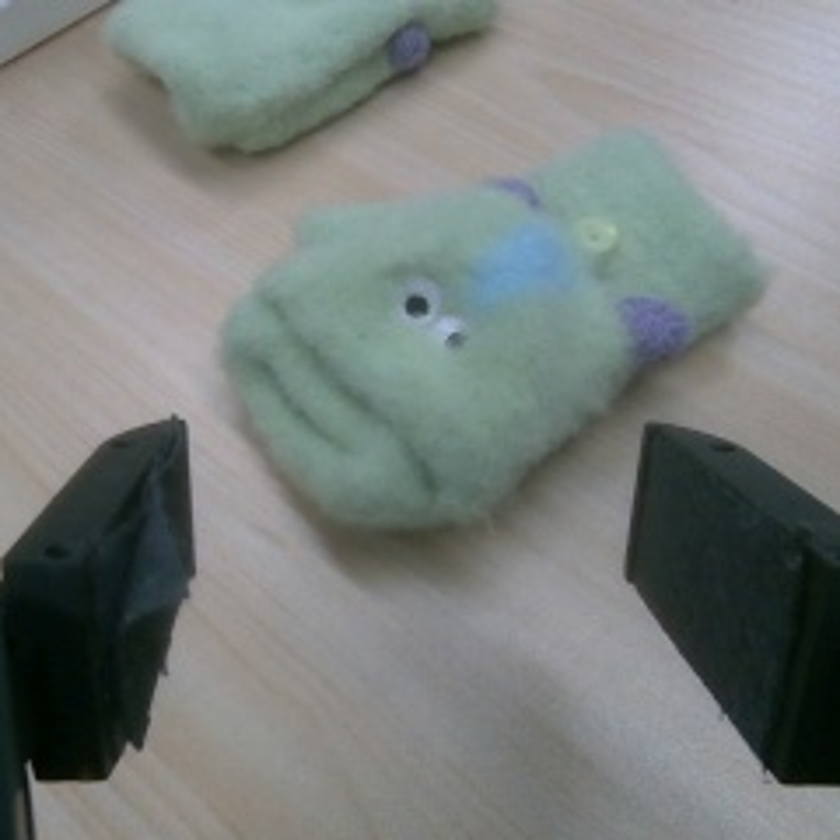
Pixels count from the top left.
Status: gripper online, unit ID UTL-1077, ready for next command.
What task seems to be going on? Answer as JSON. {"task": "picking up a fuzzy green mitten"}
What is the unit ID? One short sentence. The unit ID is UTL-1077.
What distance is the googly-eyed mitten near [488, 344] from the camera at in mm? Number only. 146
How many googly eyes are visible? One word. Two
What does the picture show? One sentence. Two dark gripper jaws are open in front of a fuzzy green mitten with a cartoon face on a wood-grain surface, with another green fuzzy item partly in view behind it.
